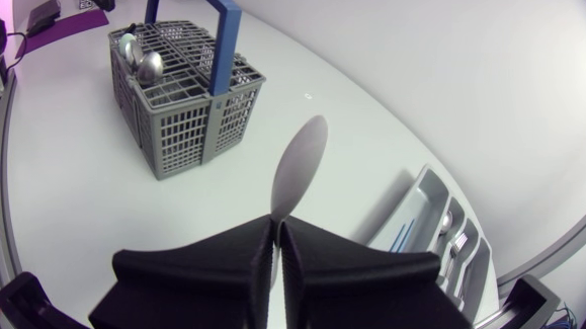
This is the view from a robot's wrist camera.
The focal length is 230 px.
Q1. Does the basket seen at [183, 131] fall at a range of less than 500 millimetres from the camera? Reply YES or NO.
A1. YES

Q2. Work out how far the organizer seen at [411, 194] is from the camera's viewpoint. Tell me briefly.
A2. The distance from the camera to the organizer seen at [411, 194] is 352 millimetres.

Q3. How far is pixel [368, 164] from where the picture was taken? Tell me briefly.
A3. Pixel [368, 164] is at a depth of 446 millimetres.

